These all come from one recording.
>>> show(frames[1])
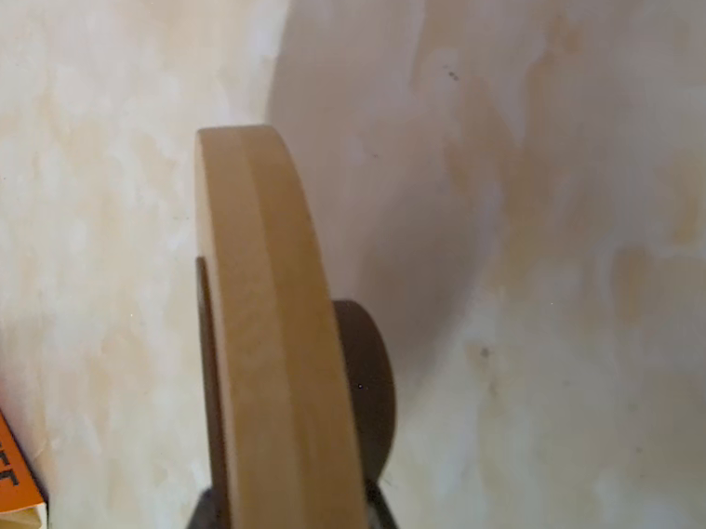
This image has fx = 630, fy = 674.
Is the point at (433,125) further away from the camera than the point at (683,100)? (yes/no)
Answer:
Yes.
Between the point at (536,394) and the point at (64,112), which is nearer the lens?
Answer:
point at (536,394)
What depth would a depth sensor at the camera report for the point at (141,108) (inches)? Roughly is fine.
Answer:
8
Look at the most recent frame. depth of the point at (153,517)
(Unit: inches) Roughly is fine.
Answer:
10
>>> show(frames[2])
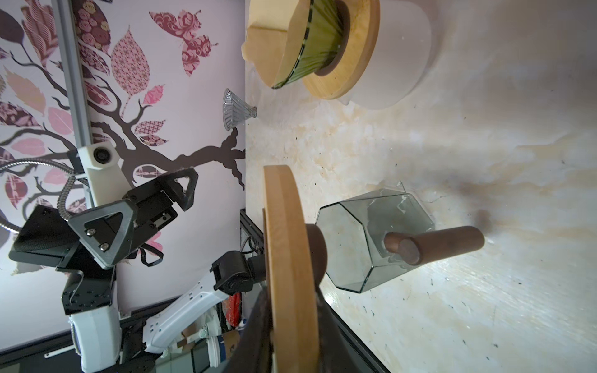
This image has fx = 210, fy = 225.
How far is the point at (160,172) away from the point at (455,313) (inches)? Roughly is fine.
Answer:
30
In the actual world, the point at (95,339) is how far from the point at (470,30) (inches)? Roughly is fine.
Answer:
26
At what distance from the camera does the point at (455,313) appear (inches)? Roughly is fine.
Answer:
8
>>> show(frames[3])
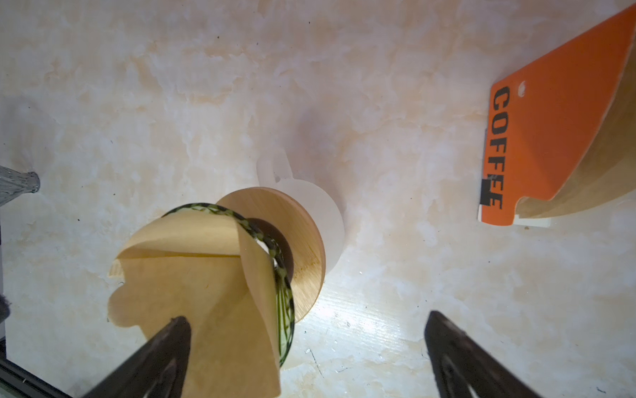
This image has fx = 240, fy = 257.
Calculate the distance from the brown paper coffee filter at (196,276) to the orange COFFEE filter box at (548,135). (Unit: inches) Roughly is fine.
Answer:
9
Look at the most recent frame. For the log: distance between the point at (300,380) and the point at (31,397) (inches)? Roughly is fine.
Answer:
22
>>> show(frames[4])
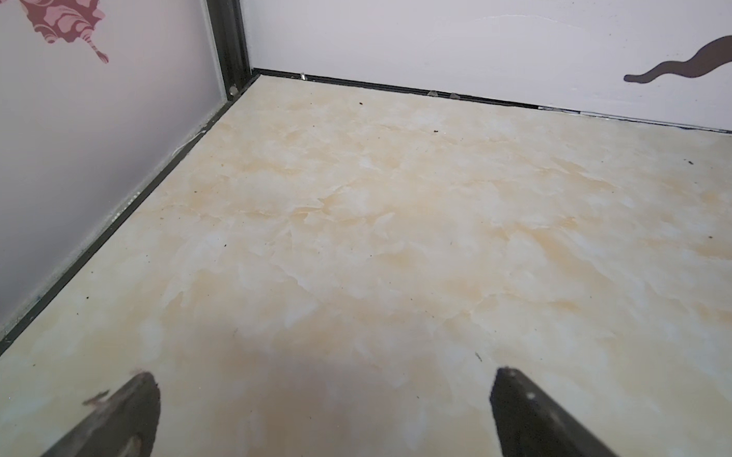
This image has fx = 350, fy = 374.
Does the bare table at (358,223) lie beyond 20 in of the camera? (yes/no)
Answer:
No.
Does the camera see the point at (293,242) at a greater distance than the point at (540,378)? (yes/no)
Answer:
Yes.
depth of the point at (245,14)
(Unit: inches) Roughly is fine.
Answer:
16
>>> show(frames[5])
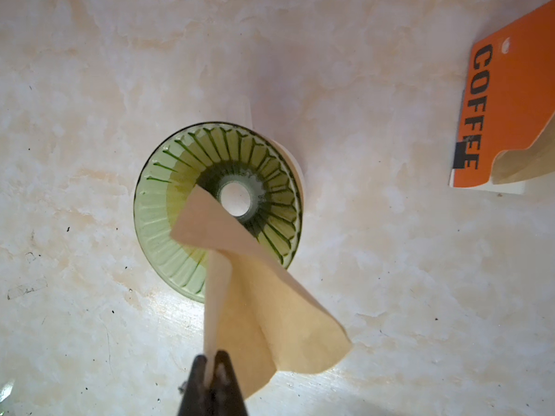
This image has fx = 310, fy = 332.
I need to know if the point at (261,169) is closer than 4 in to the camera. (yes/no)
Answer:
No.
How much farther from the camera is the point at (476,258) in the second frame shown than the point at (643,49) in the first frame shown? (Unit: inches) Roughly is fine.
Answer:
3
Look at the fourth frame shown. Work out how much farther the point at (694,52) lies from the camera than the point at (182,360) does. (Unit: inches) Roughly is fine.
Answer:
7
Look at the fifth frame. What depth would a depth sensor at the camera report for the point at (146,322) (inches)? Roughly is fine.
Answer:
13
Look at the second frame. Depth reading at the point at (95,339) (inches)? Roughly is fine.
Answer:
15
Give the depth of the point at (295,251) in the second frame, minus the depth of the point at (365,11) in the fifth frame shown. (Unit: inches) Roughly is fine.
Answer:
-9
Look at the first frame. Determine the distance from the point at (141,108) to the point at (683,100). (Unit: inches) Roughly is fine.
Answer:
7
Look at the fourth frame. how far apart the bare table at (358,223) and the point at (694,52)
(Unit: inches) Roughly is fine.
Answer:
15
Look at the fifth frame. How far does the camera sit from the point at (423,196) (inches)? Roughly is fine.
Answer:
12
